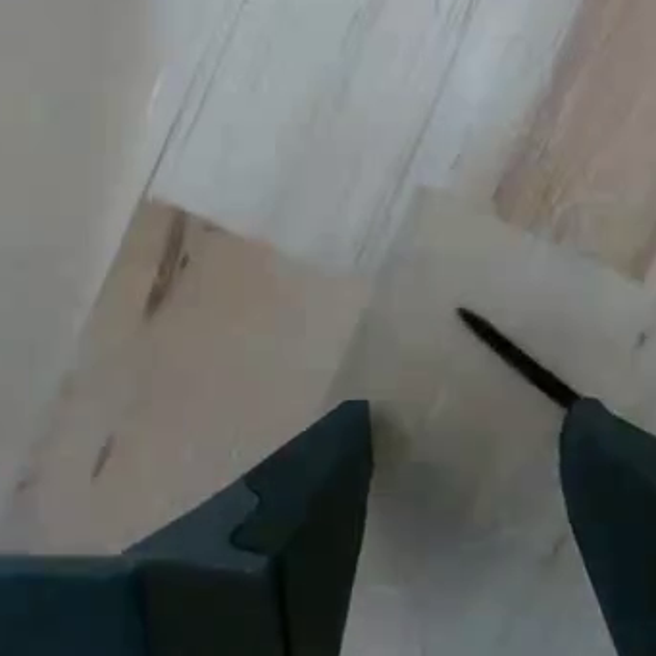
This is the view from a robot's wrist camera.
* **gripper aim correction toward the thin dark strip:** Right 8 mm, up 15 mm.
